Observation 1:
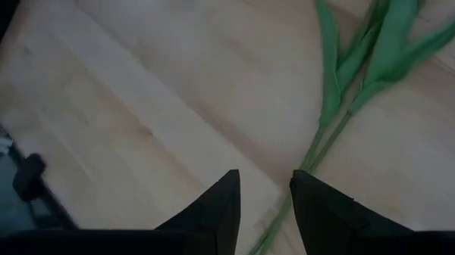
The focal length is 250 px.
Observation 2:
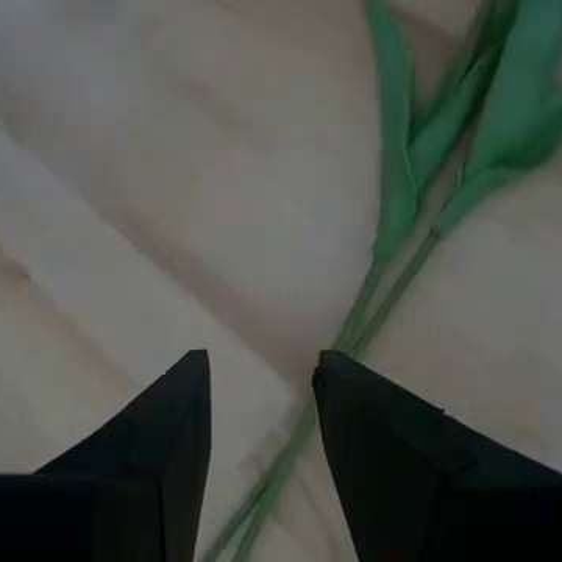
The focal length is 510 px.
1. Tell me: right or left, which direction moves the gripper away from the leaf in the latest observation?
Left
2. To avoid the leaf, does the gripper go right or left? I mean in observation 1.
Left
